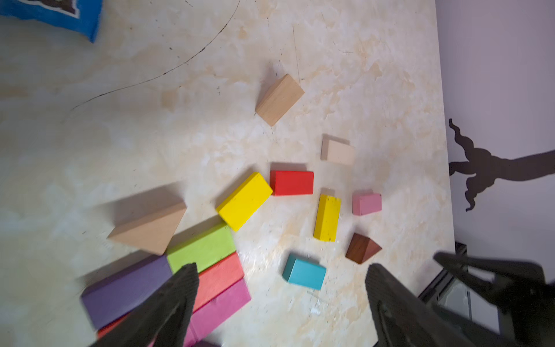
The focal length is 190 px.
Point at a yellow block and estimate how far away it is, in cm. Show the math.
Position in the image: (241, 204)
Edge pixels: (225, 221), (265, 181)
Size in the image = sqrt((265 - 225)^2 + (221 - 181)^2) = 57 px
Real size ≈ 6.0 cm
Depth = focal length * real size / size in the image = 190 * 6.0 / 57 = 20.0 cm
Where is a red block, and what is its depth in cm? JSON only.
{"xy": [288, 182], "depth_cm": 24.4}
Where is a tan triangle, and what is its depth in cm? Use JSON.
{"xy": [147, 233], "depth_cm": 15.6}
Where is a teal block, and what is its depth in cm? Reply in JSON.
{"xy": [305, 273], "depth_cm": 25.7}
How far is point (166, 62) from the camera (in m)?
0.188
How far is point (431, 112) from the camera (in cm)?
48.1
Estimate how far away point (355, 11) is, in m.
0.329
